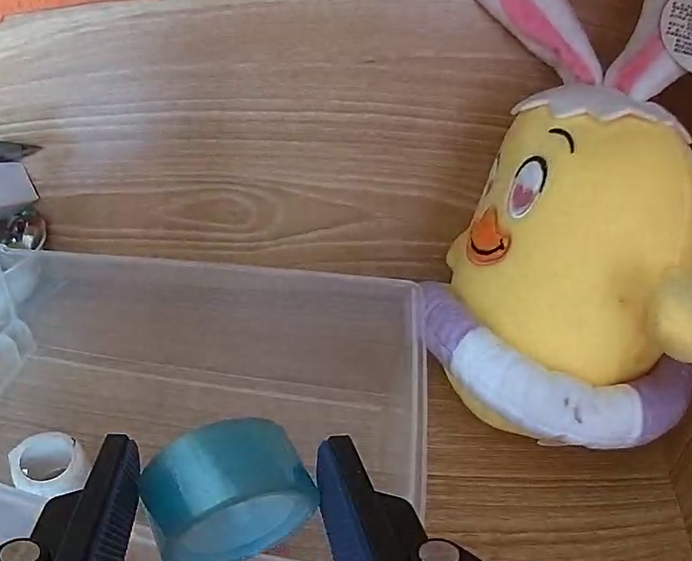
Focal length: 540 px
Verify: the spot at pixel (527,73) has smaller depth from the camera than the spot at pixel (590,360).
nope
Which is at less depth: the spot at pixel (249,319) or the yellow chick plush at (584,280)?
the yellow chick plush at (584,280)
